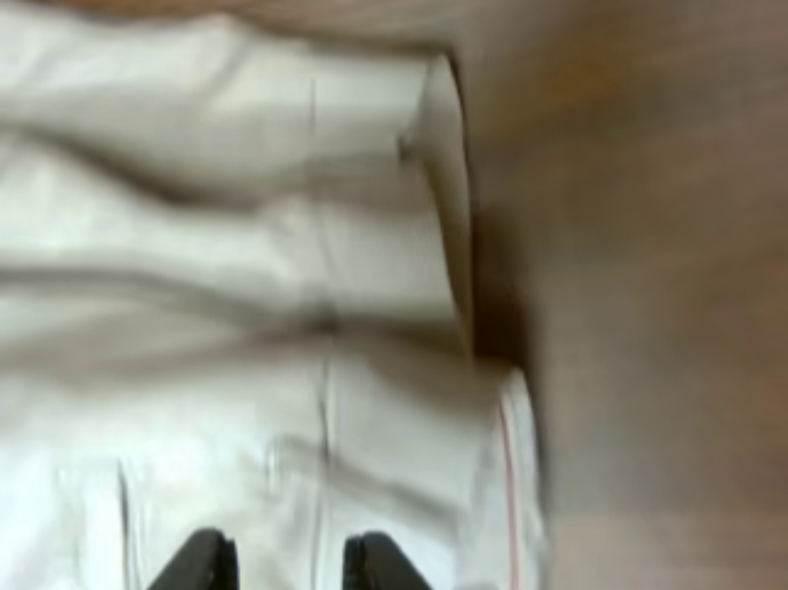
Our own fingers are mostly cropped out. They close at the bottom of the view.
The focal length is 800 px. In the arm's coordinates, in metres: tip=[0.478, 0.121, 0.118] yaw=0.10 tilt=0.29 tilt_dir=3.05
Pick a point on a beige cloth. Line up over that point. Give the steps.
Beige cloth: pixel (30, 248)
Where the gripper would land: (417, 261)
Offset right in the picture ~ -0.108 m
Offset up in the picture ~ -0.006 m
Picture right, in the arm's axes = (cos(yaw), sin(yaw)) = (cos(0.10), sin(0.10)) = (0.995, 0.100)
Picture up, in the arm's axes = (-sin(yaw), cos(yaw)) = (-0.100, 0.995)
Move = offset right * picture right + offset up * picture up = -0.108 * (0.995, 0.100) + (-0.006) * (-0.100, 0.995) = (-0.107, -0.017) m
Goal = tip + move = (0.478, 0.121) + (-0.107, -0.017) = (0.371, 0.104) m
Length of the move = sqrt((-0.107)**2 + (-0.017)**2) = 0.108 m
Already lined up (within 0.02 m)? 0.108 >= 0.02, so no
